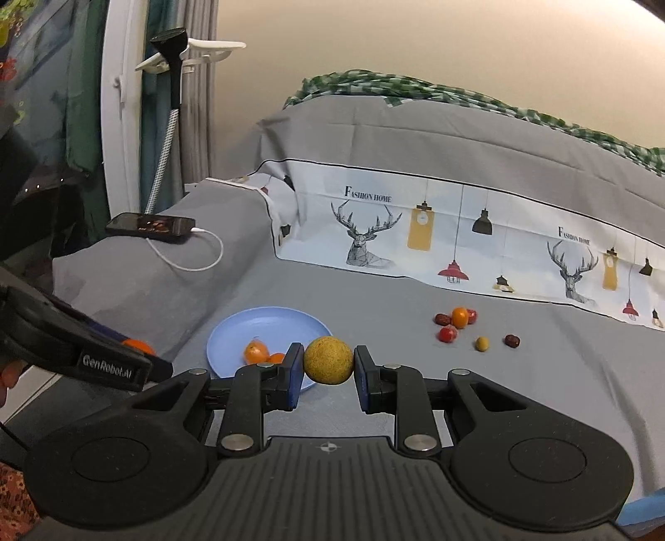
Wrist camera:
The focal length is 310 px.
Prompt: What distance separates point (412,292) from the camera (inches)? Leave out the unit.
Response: 26.3

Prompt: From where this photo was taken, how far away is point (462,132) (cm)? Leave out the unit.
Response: 71.0

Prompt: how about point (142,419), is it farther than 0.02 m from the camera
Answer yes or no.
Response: yes

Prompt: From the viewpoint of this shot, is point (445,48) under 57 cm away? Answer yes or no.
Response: no

